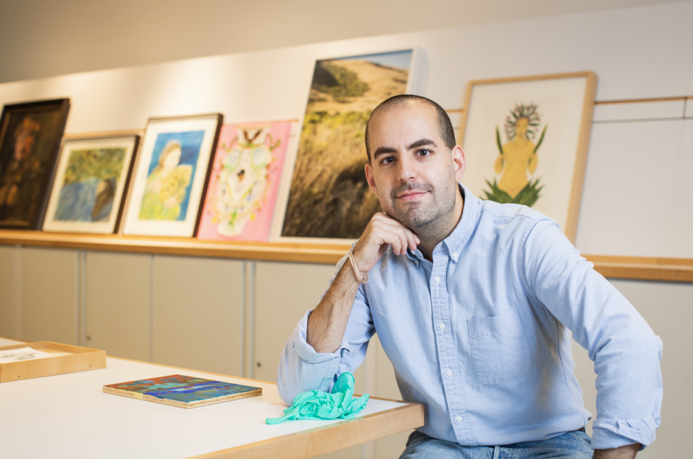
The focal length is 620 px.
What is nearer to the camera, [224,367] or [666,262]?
[666,262]

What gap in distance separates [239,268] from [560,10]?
2.18 meters

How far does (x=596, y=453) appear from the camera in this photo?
1.28 meters

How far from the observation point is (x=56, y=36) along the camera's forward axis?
5.30 m

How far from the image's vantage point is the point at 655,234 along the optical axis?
2.61 meters

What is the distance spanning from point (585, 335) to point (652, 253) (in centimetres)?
145

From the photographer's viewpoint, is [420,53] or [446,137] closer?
[446,137]

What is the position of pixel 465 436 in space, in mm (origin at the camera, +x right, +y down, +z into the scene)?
(310, 539, 1605)

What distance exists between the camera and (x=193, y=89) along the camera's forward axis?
425 centimetres

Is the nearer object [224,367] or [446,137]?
[446,137]

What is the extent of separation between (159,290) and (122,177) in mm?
1103

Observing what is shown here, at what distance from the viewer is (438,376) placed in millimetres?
1635

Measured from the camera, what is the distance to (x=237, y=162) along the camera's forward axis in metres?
3.85

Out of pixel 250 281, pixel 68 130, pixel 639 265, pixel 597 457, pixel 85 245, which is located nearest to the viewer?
pixel 597 457

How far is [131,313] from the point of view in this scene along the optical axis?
12.6ft

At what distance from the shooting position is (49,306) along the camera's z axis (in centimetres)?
423

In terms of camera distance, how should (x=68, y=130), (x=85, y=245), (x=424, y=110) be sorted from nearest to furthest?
1. (x=424, y=110)
2. (x=85, y=245)
3. (x=68, y=130)

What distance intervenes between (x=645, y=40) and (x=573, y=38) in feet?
1.04

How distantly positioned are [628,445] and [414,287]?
659mm

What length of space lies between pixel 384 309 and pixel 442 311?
0.17 metres

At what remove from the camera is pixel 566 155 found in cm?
282

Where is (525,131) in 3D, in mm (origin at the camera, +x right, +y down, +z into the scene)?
(851, -465, 2928)

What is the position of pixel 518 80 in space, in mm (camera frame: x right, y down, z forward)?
(842, -727, 3012)
